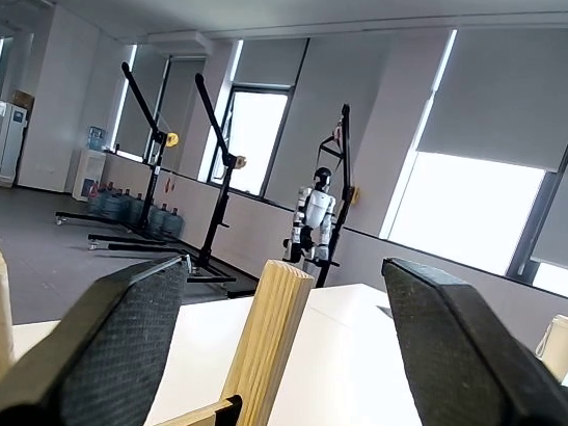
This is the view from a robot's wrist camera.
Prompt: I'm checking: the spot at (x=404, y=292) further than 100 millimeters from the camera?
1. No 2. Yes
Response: 1. No

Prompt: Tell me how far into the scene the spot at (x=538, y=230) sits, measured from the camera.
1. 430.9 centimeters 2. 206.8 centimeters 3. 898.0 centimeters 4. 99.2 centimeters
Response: 2. 206.8 centimeters

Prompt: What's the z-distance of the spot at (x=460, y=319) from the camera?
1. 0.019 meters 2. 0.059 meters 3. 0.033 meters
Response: 2. 0.059 meters

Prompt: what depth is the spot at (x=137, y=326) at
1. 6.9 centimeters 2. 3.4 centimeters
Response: 1. 6.9 centimeters

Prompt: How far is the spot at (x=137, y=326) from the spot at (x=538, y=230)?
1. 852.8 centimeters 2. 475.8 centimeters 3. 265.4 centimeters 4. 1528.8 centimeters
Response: 3. 265.4 centimeters

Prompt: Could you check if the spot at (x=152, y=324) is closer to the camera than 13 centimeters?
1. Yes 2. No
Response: 1. Yes

